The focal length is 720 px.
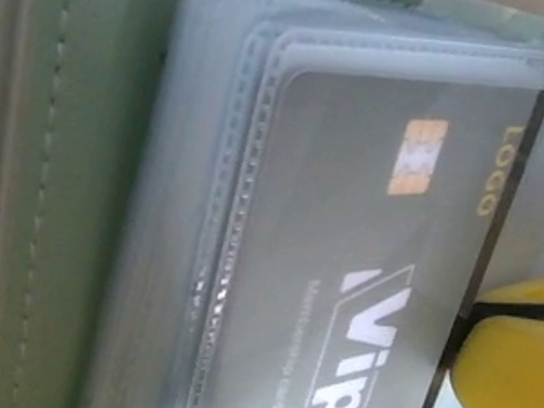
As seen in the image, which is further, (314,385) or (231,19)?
(314,385)

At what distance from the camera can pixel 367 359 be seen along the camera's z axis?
0.12 meters

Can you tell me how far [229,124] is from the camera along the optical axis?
7.8cm

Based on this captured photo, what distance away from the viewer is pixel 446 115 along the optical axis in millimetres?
101

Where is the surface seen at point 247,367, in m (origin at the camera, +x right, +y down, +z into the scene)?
(-0.003, 0.022, 0.096)

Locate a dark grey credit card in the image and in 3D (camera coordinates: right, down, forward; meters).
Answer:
(367,294), at (0.014, 0.013, 0.107)

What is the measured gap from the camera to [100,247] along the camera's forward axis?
0.272ft

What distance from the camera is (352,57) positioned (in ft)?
0.28

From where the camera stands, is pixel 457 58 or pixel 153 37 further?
pixel 457 58

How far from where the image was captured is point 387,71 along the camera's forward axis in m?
0.09

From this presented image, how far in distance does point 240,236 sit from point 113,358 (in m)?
0.02

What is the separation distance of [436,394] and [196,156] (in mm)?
83

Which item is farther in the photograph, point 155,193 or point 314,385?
point 314,385

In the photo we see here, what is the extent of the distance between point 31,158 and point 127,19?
0.058ft

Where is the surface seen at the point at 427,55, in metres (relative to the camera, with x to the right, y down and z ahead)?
(0.020, -0.019, 0.093)

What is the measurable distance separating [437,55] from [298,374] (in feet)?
0.16

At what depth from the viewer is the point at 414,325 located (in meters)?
0.12

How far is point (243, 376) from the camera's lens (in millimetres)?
97
